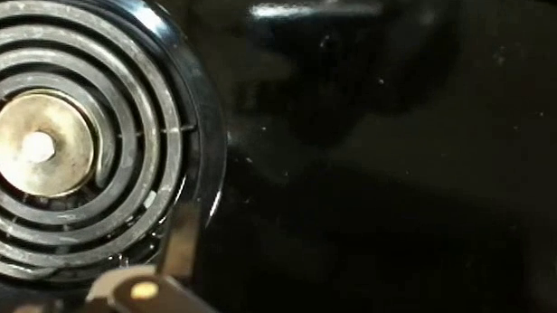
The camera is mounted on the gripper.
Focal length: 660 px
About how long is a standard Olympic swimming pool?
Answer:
A standard Olympic swimming pool is 50 meters long.
What depth does the camera see the coil burner near [41, 143] at (centimetres)?
Answer:
The coil burner near [41, 143] sits about 33.8 cm away.
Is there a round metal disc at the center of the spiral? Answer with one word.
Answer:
Yes
Work out how far the coil burner near [41, 143] is from point [403, 215]. Use centimetres.
Answer:
Straight line: 19.3 cm.
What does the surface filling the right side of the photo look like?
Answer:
It is a dark, glossy black surface with some light reflections and small specks.
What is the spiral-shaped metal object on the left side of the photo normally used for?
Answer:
It is normally used to heat pots and pans for cooking.
